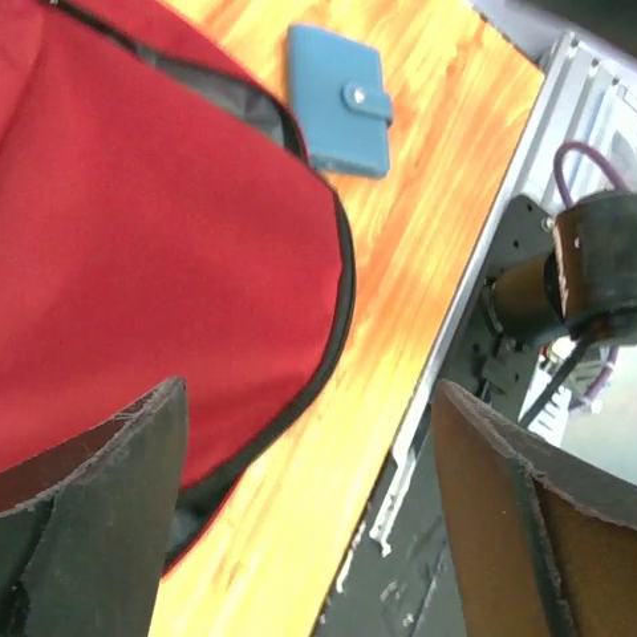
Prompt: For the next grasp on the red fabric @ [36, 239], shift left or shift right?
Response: Left.

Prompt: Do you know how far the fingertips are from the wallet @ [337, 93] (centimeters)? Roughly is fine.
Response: About 32 cm.

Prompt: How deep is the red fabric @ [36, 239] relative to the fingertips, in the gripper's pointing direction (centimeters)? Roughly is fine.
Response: About 12 cm.

